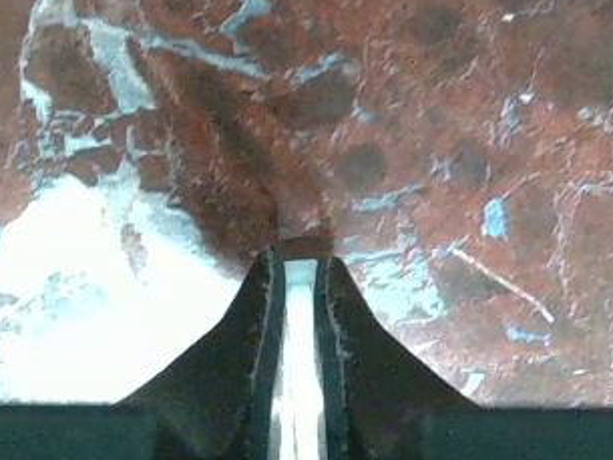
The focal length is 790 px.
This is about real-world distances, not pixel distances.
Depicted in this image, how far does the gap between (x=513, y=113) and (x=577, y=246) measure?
3.4 cm

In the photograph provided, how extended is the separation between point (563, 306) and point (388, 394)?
9.6cm

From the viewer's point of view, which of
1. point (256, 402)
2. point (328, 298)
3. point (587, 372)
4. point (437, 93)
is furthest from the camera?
point (587, 372)

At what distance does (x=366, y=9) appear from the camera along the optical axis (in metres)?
0.132

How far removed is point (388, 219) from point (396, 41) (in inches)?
1.38

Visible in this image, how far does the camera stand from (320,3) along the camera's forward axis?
13.1cm

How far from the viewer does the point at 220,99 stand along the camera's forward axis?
13.6 centimetres

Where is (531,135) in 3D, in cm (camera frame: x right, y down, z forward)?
(4.3, -1.8, 14.8)

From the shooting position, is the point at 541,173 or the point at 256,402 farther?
the point at 541,173

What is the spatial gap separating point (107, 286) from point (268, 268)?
0.034 metres

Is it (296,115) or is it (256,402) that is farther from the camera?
(296,115)

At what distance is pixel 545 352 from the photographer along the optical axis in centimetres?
17.3

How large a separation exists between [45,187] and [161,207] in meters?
0.021

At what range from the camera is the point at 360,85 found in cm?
13.8

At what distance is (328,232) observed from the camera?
151 millimetres

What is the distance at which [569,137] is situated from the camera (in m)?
0.149

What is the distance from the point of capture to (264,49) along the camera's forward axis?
0.436ft

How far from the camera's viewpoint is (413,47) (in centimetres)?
13.7

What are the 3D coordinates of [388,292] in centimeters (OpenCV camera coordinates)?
(1.7, 1.2, 15.9)

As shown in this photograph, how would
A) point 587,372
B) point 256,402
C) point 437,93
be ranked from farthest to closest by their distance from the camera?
point 587,372 → point 437,93 → point 256,402

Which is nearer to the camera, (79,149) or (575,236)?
(79,149)

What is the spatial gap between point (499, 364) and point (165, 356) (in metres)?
0.071

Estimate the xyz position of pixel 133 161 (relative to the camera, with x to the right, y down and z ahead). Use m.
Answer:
(-0.031, -0.012, 0.139)
